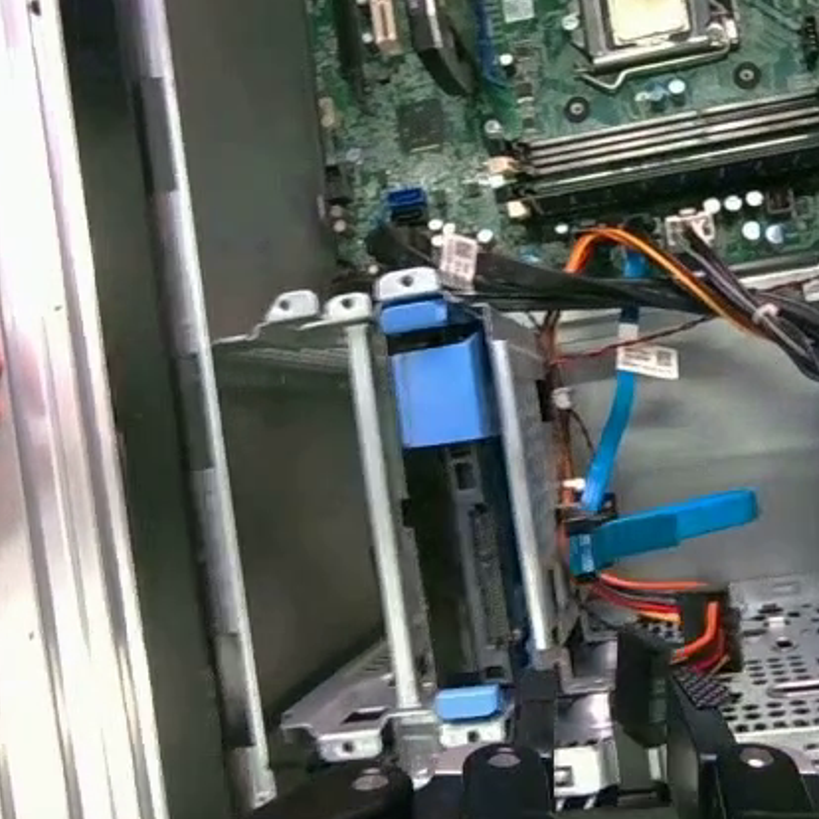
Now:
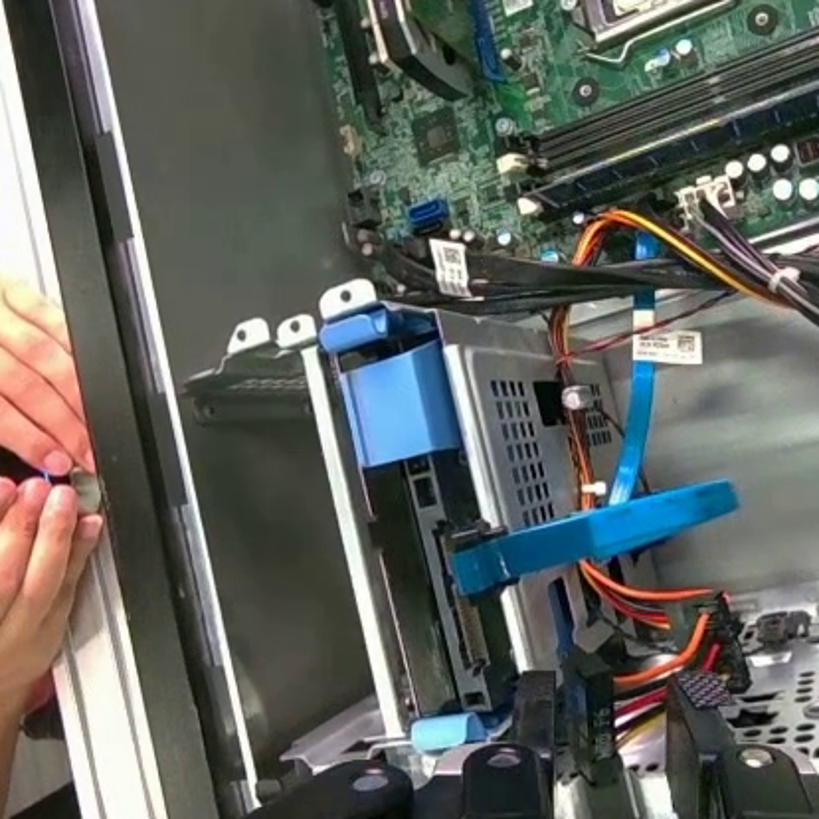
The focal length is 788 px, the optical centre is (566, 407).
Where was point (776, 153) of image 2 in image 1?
[751, 198]
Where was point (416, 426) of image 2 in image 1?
[465, 414]
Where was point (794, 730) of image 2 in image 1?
[764, 707]
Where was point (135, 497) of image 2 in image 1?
[159, 457]
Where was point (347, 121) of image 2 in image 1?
[327, 93]
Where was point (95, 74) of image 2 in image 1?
[147, 12]
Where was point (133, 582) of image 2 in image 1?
[148, 543]
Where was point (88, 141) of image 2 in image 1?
[134, 85]
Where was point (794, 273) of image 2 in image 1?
[774, 310]
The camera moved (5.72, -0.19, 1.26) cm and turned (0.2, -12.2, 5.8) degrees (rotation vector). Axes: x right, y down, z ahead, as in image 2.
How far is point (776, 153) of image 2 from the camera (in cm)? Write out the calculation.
In image 1: (751, 198)
Lens distortion: small
Without the rotation = (751, 198) rotated by (-0.2, 12.2, -5.8) degrees = (915, 158)
Disparity in x = 915 - 776 = 139 px
Pixels from centre = 915 - 566 = 349 px
Depth = (focal length * move right - pixels from centre * move ahead) / disparity = (788 * 5.72 - 349 * 1.26) / 139 = (4507.36 - 439.74) / 139 = 4067.62 / 139 = 29.3 cm
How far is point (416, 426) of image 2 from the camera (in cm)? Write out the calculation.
In image 1: (465, 414)
Lens distortion: small
Without the rotation = (465, 414) rotated by (-0.2, 12.2, -5.8) degrees = (635, 418)
Disparity in x = 635 - 416 = 219 px
Pixels from centre = 635 - 566 = 69 px
Depth = (focal length * move right - pixels from centre * move ahead) / disparity = (788 * 5.72 - 69 * 1.26) / 219 = (4507.36 - 86.94) / 219 = 4420.42 / 219 = 20.2 cm
